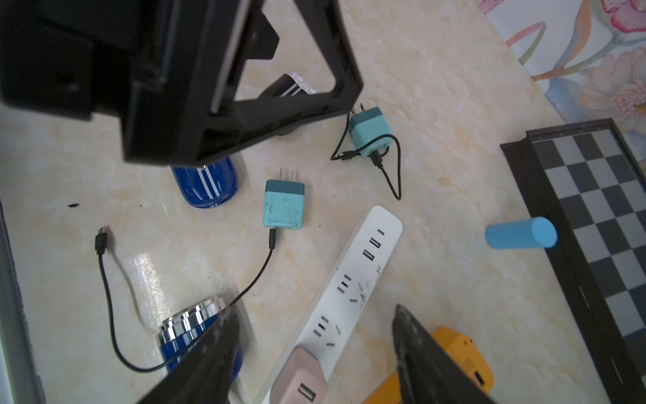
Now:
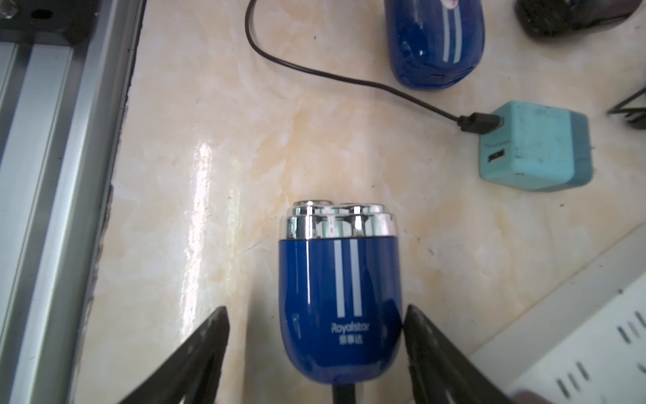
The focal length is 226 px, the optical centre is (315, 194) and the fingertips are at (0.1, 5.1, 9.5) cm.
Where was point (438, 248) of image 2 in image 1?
[258, 290]
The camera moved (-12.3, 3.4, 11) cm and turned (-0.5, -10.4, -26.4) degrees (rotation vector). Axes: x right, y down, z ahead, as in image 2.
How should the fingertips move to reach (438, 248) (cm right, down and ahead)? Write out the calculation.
In image 1: (258, 290)
Lens distortion: small
Without the rotation = (258, 290) rotated by (0.5, 10.4, 26.4) degrees = (265, 259)
Parallax in x = 265 − 438 = -173 px
Pixels from centre = 265 − 315 = -50 px
Depth = (focal length × move right − pixels from centre × move ahead) / parallax = (226 × (-12.3) − (-50) × 11) / (-173) = (-2779.8 − (-550)) / (-173) = -2229.8 / (-173) = 12.9 cm
Right of the camera ≈ 7.0 cm
Down from the camera ≈ 2.9 cm
Offset = (right, down, depth) − fingertips = (7.0, 2.9, 12.9) − (0.1, 5.1, 9.5) = (6.9, -2.2, 3.4) cm
If I closed now, would that point be between the fingertips? no
